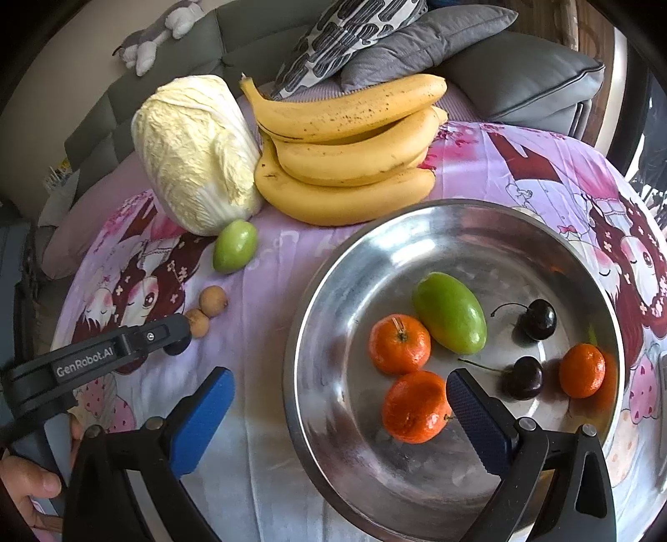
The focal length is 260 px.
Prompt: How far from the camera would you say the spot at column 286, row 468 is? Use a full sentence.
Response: Looking through the camera, the spot at column 286, row 468 is about 0.137 m away.

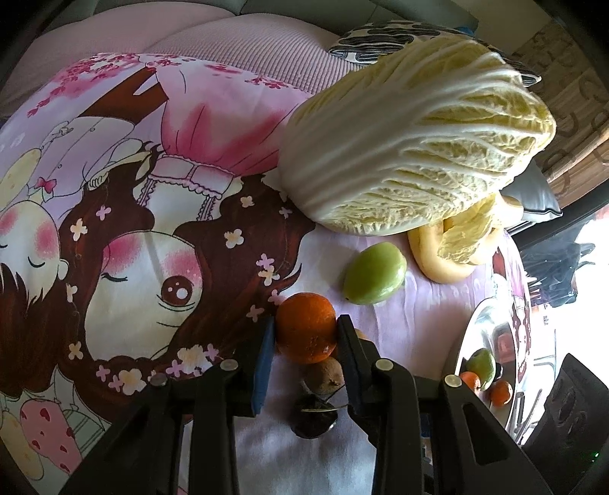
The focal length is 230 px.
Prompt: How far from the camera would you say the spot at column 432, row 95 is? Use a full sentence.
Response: Looking through the camera, the spot at column 432, row 95 is about 0.064 m away.

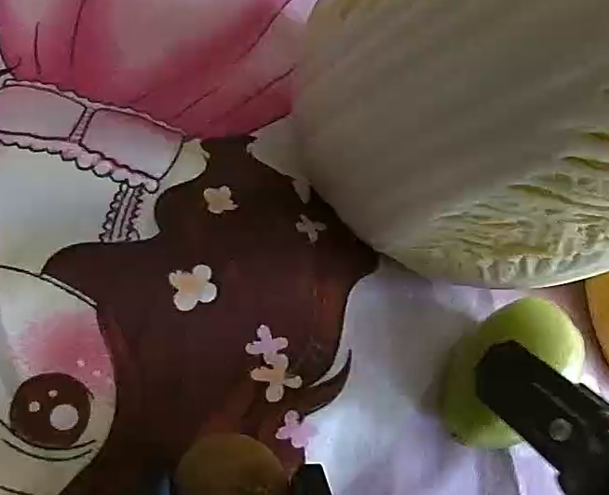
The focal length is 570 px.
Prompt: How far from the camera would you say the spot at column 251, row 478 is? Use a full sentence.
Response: Looking through the camera, the spot at column 251, row 478 is about 0.110 m away.

